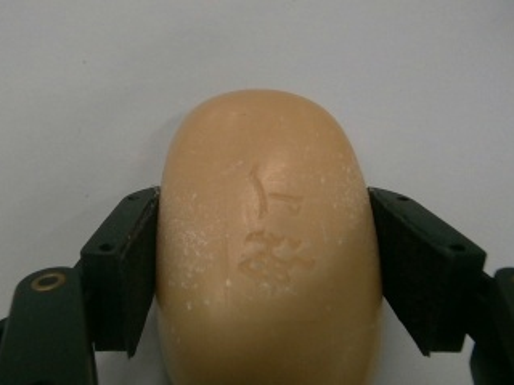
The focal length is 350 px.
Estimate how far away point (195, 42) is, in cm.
13.9
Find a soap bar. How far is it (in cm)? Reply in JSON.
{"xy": [270, 292], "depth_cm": 7.0}
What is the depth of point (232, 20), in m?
0.144
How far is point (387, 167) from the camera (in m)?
0.120
